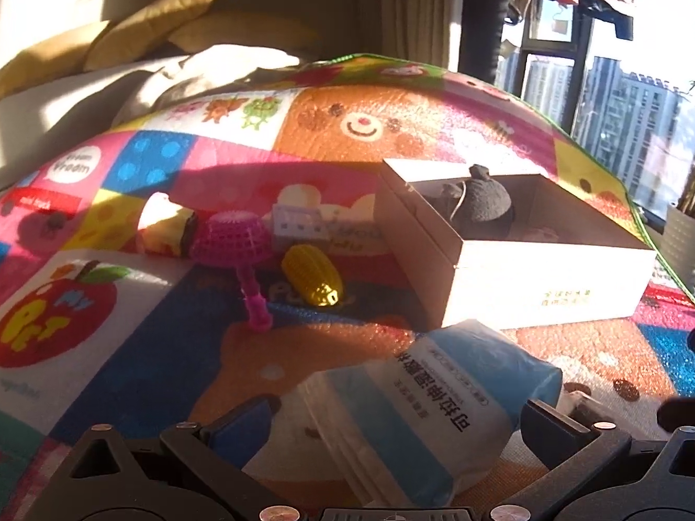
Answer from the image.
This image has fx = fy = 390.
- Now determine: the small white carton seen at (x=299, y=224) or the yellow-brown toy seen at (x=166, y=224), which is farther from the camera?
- The small white carton.
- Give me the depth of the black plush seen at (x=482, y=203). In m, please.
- 0.334 meters.
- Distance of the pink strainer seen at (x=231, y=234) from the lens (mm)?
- 303 millimeters.
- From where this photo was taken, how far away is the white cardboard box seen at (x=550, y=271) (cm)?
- 26.8 centimeters.
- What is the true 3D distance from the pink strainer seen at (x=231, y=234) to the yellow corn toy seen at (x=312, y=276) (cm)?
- 9.4 centimeters.
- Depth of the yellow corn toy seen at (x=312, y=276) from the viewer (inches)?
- 10.6 inches.
